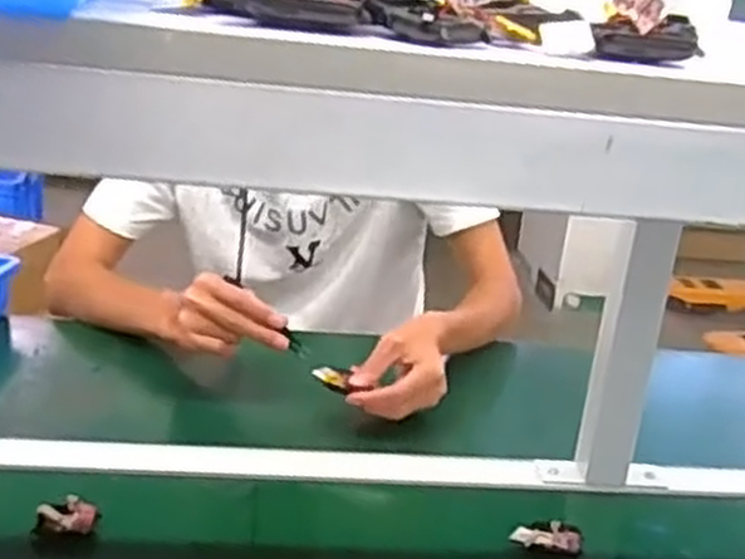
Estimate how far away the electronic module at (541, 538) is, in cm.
81.0
